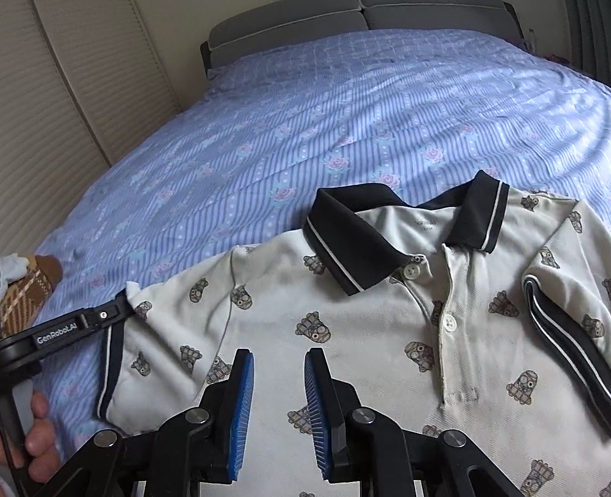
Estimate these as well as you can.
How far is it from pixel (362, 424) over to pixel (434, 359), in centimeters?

10.7 cm

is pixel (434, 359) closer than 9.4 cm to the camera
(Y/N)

N

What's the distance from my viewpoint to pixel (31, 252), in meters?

0.846 m

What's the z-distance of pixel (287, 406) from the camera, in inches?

6.2 in

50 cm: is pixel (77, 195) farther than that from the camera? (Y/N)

Y

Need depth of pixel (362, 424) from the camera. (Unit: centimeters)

6.8 cm

